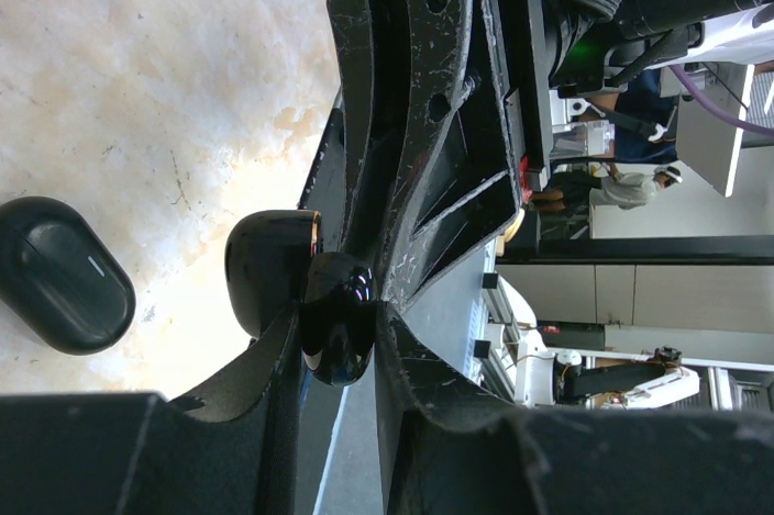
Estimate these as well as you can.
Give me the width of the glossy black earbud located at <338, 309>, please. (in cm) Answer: ~2.0 cm
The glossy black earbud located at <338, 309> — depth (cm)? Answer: ~12.7 cm
